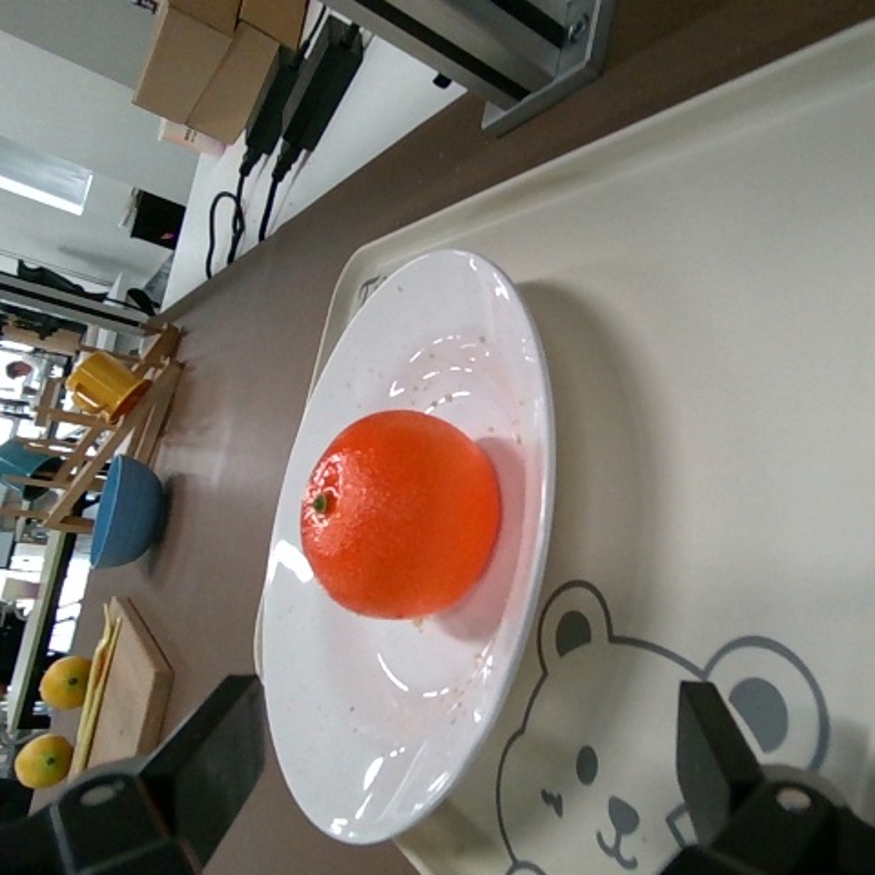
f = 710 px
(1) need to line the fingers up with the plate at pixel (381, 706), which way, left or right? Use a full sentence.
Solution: In this image, the plate sits on the gripper's left.
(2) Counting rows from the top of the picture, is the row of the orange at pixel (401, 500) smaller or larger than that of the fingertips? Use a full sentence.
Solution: The row number is smaller for the orange at pixel (401, 500).
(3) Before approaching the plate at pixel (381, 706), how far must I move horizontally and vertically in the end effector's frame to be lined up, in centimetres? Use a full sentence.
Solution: To center the plate at pixel (381, 706) on the tool axis, the gripper moves 5 cm to the left and 7 cm down.
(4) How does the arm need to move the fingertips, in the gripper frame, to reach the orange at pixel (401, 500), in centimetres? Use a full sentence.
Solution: The end effector reaches the orange at pixel (401, 500) with its fingertips after moving 3 cm to the left, 3 cm up and 7 cm forward.
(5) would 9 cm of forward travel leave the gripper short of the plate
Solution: Yes
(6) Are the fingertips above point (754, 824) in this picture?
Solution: Yes.
